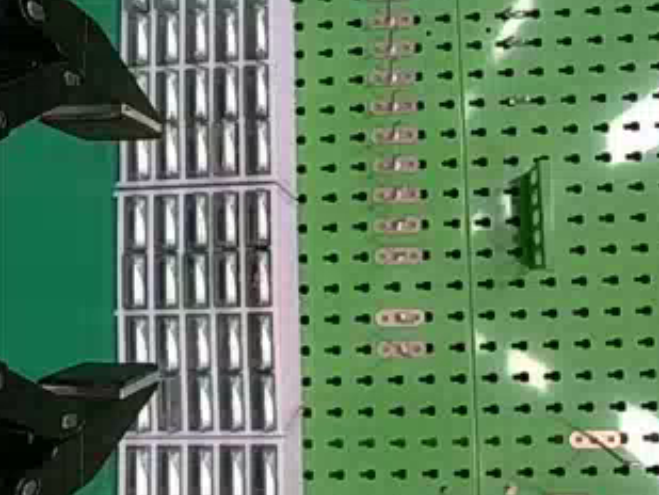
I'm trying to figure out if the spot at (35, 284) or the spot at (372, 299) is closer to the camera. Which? spot at (35, 284)
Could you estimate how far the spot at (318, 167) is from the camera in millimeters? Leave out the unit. 775
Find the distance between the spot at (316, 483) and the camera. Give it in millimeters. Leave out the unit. 736
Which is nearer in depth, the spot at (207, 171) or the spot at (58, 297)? spot at (58, 297)
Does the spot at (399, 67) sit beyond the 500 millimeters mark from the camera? yep
